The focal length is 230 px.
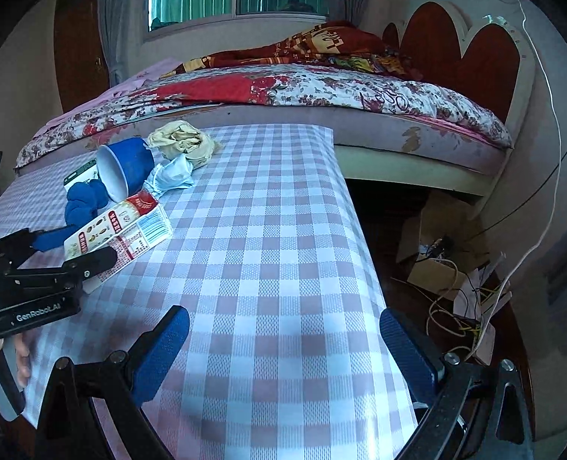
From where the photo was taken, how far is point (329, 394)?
0.105 meters

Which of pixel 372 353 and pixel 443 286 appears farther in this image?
pixel 443 286

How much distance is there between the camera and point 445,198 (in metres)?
0.684

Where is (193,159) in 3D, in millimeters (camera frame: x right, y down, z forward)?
(-95, -76, 225)

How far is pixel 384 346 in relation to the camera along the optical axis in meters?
0.135

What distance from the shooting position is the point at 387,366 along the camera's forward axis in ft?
0.404

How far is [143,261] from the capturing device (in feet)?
0.582

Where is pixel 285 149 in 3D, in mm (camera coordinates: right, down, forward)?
(4, -117, 323)

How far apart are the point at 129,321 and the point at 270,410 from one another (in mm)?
120

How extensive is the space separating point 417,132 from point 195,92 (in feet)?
1.788

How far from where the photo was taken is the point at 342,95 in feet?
1.435

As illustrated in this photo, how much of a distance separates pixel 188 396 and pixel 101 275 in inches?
5.27

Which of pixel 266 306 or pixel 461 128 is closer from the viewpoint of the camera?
pixel 266 306

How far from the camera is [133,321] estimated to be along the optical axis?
13.6 cm

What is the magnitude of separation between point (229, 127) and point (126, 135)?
310mm

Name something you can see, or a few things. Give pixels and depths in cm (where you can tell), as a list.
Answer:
- cardboard box (435, 272): 58.2 cm
- red headboard (465, 51)
- bed (319, 89): 43.8 cm

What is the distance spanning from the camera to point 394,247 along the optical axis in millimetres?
762

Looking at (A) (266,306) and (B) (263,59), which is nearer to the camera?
(A) (266,306)
